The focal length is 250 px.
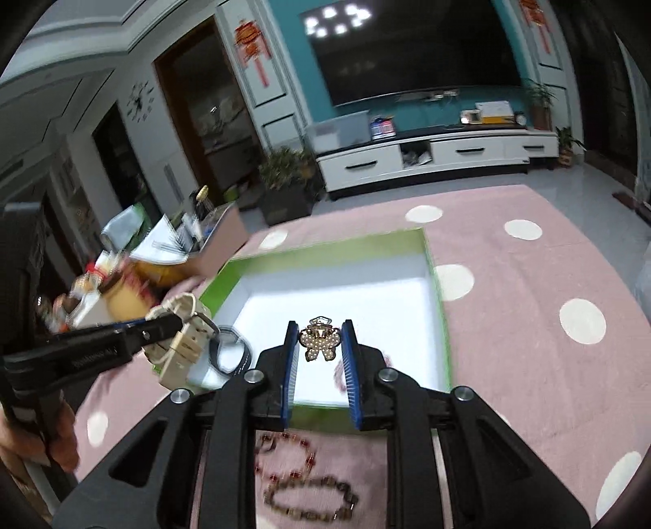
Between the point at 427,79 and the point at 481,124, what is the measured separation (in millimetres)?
541

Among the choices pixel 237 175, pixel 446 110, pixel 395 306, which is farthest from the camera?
pixel 237 175

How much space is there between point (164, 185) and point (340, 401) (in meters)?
3.114

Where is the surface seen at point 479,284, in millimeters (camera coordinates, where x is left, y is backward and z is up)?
(-191, -260, -25)

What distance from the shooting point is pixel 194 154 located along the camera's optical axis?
7.420 feet

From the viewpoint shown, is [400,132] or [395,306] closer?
[395,306]

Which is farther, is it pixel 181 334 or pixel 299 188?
pixel 299 188

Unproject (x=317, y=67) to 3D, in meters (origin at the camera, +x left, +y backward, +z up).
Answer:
(0.033, -1.543, 1.563)

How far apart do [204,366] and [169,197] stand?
2.976m

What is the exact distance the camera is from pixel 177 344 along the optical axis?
0.445ft

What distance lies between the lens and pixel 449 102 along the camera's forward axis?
1.488 m

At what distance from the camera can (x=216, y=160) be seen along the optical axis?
281.4cm

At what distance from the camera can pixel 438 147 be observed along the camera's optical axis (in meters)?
1.489

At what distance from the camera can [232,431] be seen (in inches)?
2.04

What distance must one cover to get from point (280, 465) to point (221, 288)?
24.2 centimetres

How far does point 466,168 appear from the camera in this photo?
5.028 ft

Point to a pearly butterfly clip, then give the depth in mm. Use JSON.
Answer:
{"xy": [320, 344], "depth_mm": 123}

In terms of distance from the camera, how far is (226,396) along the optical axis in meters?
0.066
